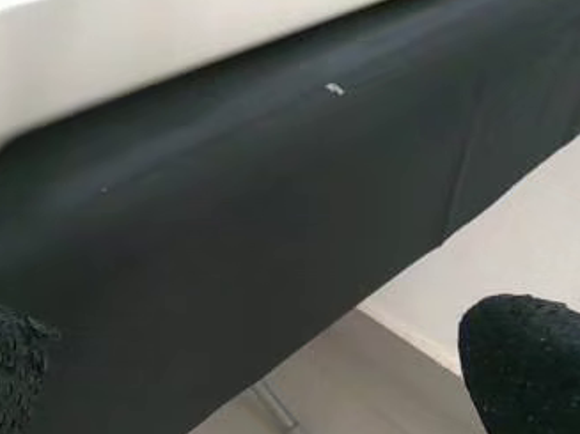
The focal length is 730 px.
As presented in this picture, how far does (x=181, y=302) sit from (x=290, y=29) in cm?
9.4

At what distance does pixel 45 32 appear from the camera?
0.526 feet

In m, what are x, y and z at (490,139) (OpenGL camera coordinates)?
(0.081, 0.031, -0.312)

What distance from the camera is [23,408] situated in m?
0.089

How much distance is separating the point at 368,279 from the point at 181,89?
0.115 meters

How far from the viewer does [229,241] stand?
20.4 centimetres

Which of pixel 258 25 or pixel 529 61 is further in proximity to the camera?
pixel 529 61

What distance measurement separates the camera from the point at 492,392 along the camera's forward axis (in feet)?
0.316

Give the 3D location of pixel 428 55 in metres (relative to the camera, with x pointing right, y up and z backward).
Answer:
(0.045, 0.053, -0.254)

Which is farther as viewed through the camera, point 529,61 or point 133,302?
point 529,61

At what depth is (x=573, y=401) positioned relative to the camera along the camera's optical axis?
7.9 cm

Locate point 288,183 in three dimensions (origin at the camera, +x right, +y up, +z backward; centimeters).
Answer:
(-0.1, 1.0, -21.3)

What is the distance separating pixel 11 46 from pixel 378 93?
119 mm

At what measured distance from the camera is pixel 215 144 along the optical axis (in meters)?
0.192

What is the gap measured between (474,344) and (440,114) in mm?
178

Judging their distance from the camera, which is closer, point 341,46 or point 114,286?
point 114,286

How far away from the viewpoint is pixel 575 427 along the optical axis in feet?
0.257

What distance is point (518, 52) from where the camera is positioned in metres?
0.300

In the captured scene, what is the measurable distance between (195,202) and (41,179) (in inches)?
1.62

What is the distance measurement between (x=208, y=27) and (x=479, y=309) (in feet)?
0.430

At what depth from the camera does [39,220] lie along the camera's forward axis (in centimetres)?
15.5
